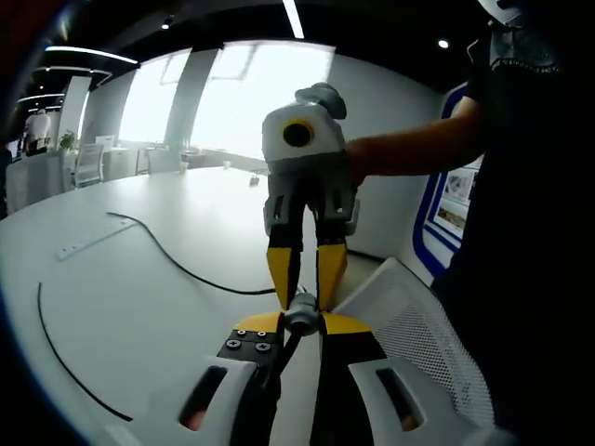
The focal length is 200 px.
Distance from the gland located at x=299, y=317 to the point at x=163, y=142? Give it in centimetres. Digits only. Answer: 390
From where this photo was taken, how far away is the point at x=426, y=265? Give it in centimetres. Digits only. Answer: 158
Answer this for the image: the gland located at x=299, y=317 closer to the camera than the point at x=334, y=60? Answer: Yes.
which one closer to camera, the point at x=163, y=142 or the point at x=372, y=266? Answer: point at x=372, y=266
